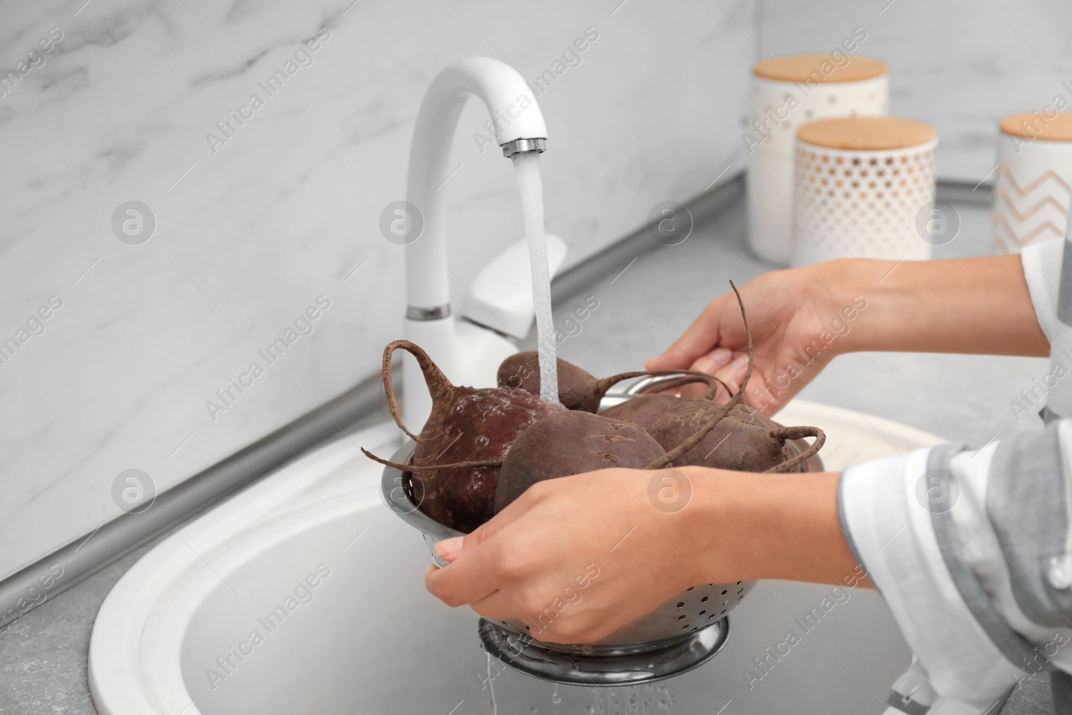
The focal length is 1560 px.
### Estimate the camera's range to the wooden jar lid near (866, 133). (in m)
1.226 m

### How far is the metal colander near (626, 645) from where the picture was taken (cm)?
77.8 cm

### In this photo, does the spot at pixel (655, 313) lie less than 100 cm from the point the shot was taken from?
no

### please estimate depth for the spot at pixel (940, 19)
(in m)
1.412 m

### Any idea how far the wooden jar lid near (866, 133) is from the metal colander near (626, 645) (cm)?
59.1 cm

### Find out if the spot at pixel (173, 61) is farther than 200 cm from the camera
no

